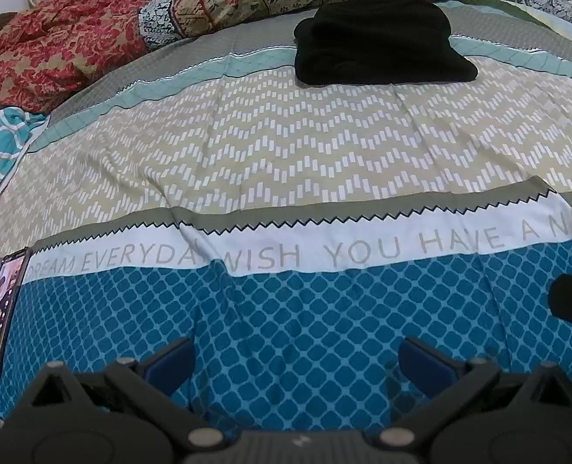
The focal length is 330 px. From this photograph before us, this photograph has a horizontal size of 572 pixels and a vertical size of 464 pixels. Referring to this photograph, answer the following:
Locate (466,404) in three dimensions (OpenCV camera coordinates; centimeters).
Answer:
(4.4, 4.1, 6.2)

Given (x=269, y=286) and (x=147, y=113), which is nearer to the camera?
(x=269, y=286)

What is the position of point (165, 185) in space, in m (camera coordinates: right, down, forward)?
(-0.106, -0.042, 0.273)

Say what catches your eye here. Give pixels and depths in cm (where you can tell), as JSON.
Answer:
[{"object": "phone", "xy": [1, 309]}, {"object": "black pants", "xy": [382, 41], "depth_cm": 31.2}, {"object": "patterned bedsheet", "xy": [293, 161], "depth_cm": 27.6}]

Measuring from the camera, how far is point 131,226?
259 millimetres

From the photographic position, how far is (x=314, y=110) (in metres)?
0.32

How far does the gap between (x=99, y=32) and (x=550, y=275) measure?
852 mm

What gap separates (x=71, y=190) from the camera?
1.070 feet

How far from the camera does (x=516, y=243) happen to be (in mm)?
180

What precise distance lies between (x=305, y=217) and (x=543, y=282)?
17.3 cm

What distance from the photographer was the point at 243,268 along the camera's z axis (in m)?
0.22

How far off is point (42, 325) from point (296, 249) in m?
0.23

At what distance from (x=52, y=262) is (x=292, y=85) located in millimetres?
332

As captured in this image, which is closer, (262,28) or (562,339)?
(562,339)

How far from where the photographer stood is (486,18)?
458 millimetres

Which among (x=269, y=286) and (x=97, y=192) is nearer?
(x=269, y=286)

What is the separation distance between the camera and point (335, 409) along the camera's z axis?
5.90 inches

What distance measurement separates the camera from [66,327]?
0.21 meters
